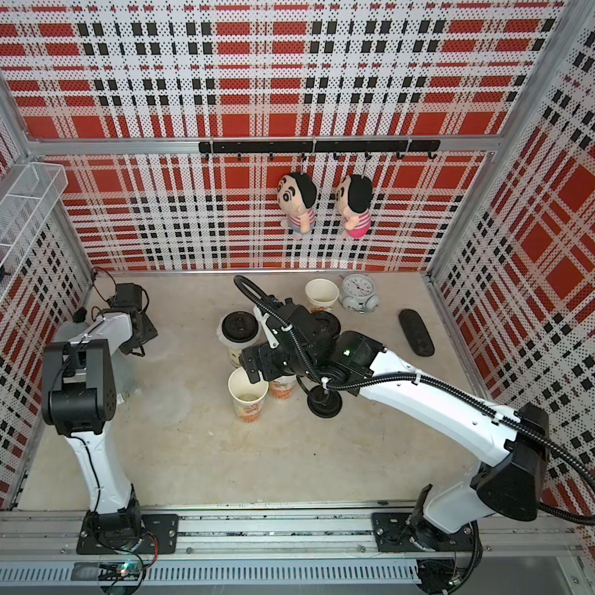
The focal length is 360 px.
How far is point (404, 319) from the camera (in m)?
1.08
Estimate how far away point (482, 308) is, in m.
1.03
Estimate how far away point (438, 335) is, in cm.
107.3
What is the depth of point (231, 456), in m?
0.86
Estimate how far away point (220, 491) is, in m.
0.81
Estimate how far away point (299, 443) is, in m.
0.88
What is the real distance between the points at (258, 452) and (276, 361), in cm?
32.8
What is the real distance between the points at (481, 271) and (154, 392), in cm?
97.8
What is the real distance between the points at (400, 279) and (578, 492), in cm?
70.4
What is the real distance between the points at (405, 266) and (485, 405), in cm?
89.5
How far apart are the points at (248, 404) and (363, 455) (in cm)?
31.3
